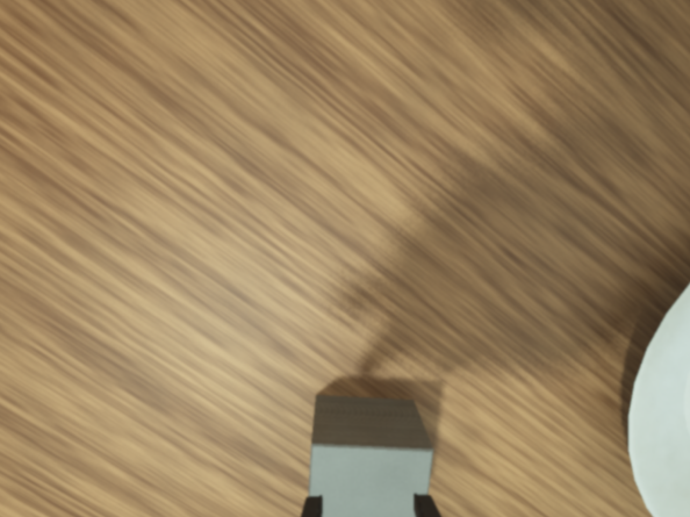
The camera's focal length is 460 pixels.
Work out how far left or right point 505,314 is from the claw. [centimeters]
Right 6.8cm
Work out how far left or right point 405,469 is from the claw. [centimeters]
Right 1.6cm
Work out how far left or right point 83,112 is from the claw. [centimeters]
Left 11.2cm
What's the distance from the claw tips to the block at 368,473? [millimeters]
About 30mm
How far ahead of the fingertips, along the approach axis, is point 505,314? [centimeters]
About 7.5cm
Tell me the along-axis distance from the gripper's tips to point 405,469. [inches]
About 1.2in
